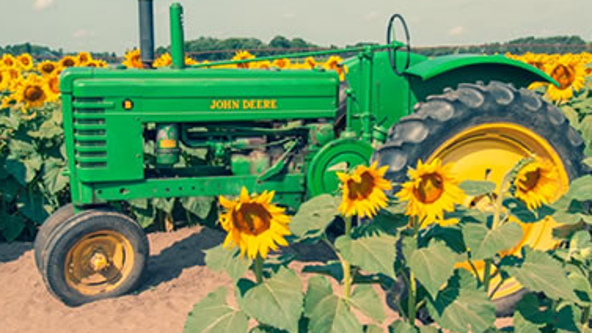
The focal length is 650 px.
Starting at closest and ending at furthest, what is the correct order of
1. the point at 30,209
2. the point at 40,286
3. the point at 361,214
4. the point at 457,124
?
1. the point at 361,214
2. the point at 457,124
3. the point at 40,286
4. the point at 30,209

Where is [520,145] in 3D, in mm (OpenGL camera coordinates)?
(1477, 140, -4243)

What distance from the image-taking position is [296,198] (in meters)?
4.65

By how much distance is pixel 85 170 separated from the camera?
4.36 metres

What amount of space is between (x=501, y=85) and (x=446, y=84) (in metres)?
0.63

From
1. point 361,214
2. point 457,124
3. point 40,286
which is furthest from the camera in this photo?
point 40,286

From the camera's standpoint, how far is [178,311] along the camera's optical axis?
168 inches

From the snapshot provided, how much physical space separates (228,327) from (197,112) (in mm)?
2538

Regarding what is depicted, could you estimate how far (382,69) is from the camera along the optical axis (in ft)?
15.4

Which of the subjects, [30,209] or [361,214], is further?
[30,209]

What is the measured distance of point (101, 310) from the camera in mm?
4285

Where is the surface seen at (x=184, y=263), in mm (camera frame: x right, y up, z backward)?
(-853, -738, -5103)

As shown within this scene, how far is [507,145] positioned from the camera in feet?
13.9

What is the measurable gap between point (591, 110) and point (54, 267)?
4674 mm

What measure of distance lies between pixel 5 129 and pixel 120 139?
2.25m

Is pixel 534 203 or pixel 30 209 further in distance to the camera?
pixel 30 209

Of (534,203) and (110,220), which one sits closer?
(534,203)

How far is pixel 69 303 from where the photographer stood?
435cm

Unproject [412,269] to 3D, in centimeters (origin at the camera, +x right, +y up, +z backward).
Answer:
(38, -33, -213)

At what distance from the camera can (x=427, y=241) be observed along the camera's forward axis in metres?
2.27

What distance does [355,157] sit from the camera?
14.7 feet

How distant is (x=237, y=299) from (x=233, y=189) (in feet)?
8.11

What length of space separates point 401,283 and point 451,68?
1532mm
